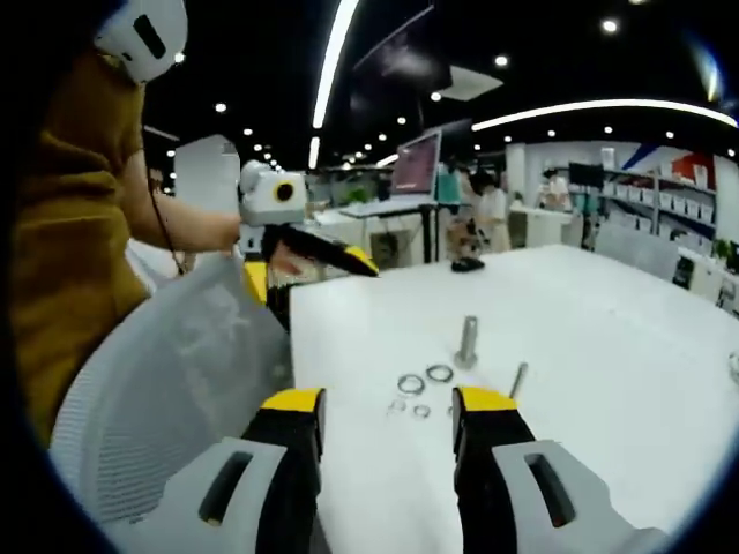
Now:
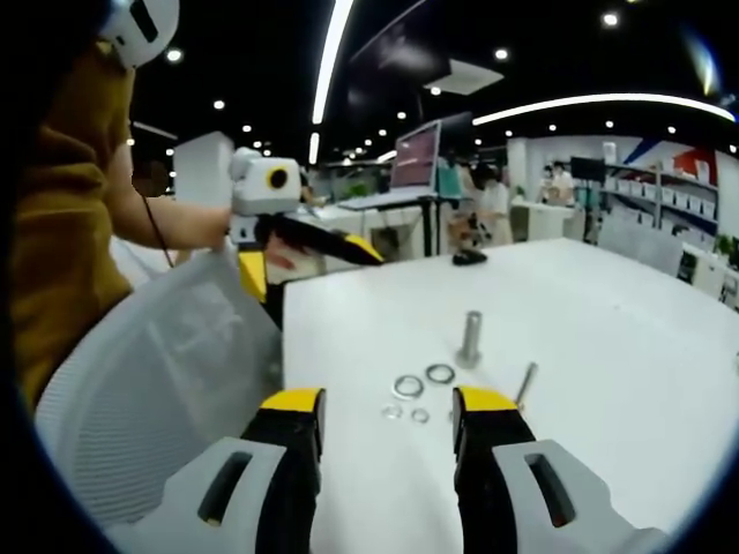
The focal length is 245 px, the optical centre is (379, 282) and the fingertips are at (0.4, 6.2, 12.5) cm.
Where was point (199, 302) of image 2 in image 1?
[209, 306]
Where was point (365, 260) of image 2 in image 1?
[365, 271]
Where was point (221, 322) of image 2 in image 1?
[225, 325]
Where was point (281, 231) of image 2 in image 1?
[288, 240]
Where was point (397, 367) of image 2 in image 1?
[399, 367]
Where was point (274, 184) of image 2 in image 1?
[280, 196]
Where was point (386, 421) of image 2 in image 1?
[388, 417]
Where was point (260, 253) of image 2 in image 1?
[264, 263]
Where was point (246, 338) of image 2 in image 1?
[251, 340]
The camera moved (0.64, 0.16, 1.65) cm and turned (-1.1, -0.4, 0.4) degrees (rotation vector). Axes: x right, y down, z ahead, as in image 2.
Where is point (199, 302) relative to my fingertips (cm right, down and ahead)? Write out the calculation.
Same point in image 1: (209, 306)
Lens distortion: too large to triangulate
Depth by eye ≈ 23.2 cm
Right of the camera ≈ -21.3 cm
Down from the camera ≈ 2.5 cm
Offset = (right, down, depth) − fingertips = (-21.3, 2.5, 23.2) − (0.4, 6.2, 12.5) = (-21.7, -3.7, 10.7) cm
Between the fingers? no
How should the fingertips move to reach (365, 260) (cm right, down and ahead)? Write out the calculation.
Same point in image 1: (365, 271)
Lens distortion: small
With the camera's turn undone = (365, 271) rotated by (1.1, 0.4, -0.4) degrees = (367, 266)
Disparity in y = 266 − 260 = 6 px, too small to triangulate
Depth by eye ≈ 25.3 cm
Right of the camera = (x − centre x) × depth / focal length = (365 − 379) × 25.3 / 245 = -1.4 cm
Down from the camera = (y − centre y) × depth / focal length = (260 − 282) × 25.3 / 245 = -2.3 cm
Offset = (right, down, depth) − fingertips = (-1.4, -2.3, 25.3) − (0.4, 6.2, 12.5) = (-1.8, -8.5, 12.8) cm
Between the fingers? no
